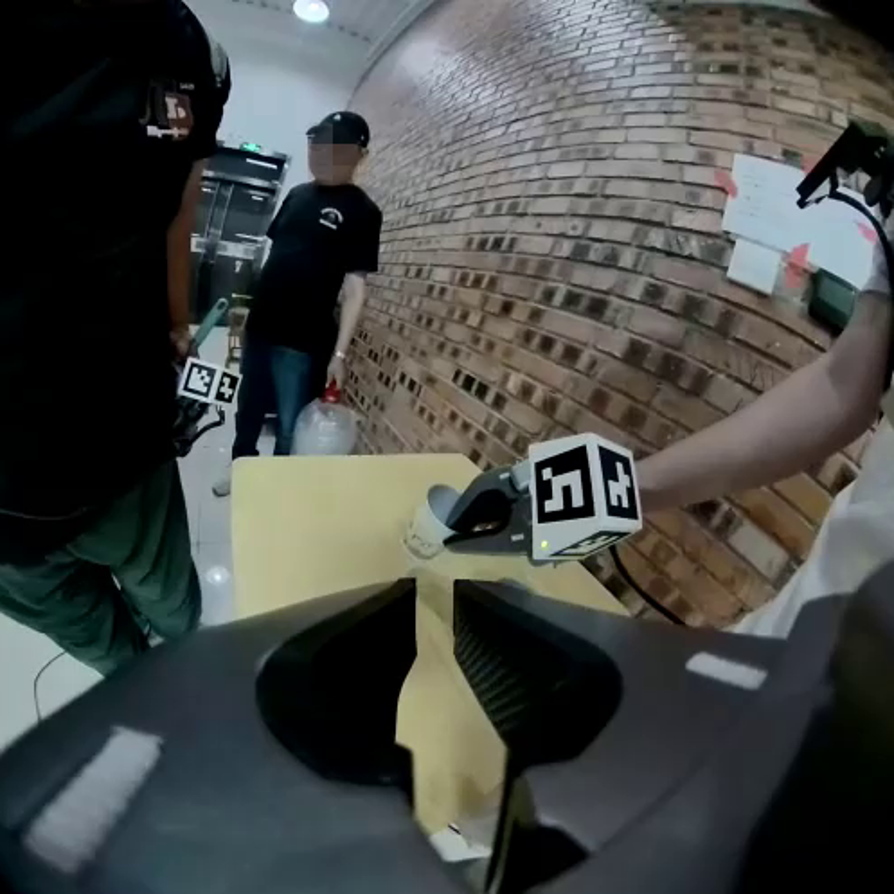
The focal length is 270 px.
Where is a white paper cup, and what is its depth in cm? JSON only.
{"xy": [423, 535], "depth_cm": 31.9}
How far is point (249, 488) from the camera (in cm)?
41.6
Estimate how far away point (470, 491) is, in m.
0.297
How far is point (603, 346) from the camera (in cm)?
49.6
